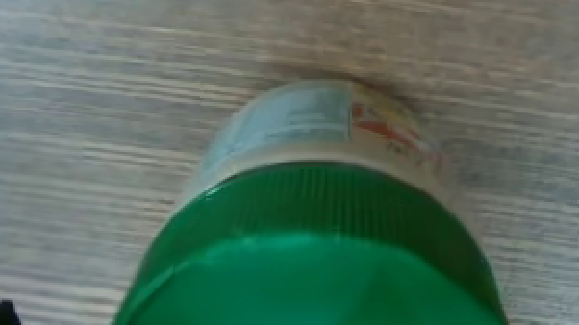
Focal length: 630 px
the spot at (x=277, y=237) camera distance: 8.4 cm
camera depth of the spot at (x=514, y=231): 17.3 cm
measured depth of the spot at (x=283, y=170): 10.3 cm
the spot at (x=151, y=75) depth value: 16.6 cm
the spot at (x=410, y=314) or the spot at (x=177, y=81) farther away: the spot at (x=177, y=81)
depth to the spot at (x=116, y=24): 16.1 cm
the spot at (x=177, y=81) ↔ the spot at (x=116, y=24) distance: 2.1 cm
